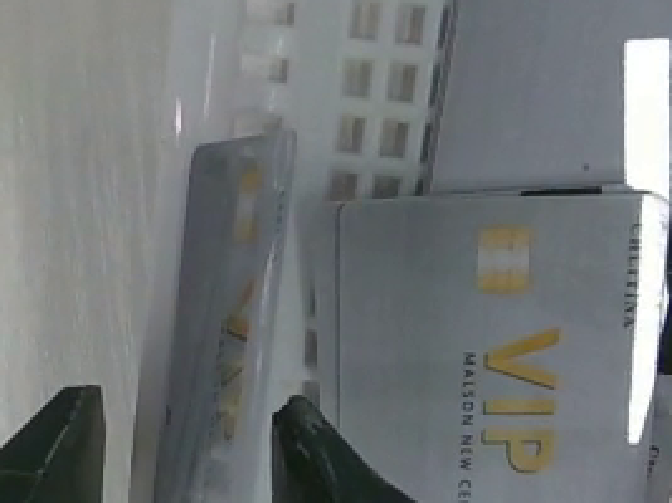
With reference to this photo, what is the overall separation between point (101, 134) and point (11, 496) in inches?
3.61

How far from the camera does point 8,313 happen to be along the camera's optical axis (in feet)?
0.59

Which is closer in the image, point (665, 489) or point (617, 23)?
point (617, 23)

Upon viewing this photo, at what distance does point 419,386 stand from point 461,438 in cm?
1.3

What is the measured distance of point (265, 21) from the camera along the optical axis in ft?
0.56

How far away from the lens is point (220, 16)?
17.1 centimetres

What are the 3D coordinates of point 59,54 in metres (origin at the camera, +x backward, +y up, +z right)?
(-0.171, 0.035, -0.049)

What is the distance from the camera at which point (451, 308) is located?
6.89 inches

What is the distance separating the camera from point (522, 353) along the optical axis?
0.18 metres

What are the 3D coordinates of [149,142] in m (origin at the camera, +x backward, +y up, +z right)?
(-0.175, 0.020, -0.034)

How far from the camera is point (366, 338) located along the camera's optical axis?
17.7cm

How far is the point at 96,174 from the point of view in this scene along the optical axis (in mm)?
176

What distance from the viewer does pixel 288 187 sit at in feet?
0.57

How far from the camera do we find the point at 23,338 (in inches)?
7.10

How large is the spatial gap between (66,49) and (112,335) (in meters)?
0.05

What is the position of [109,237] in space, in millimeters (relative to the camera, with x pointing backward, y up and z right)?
(-178, 3, -42)

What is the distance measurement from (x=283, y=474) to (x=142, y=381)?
0.192 feet

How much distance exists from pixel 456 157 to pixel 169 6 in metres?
0.06
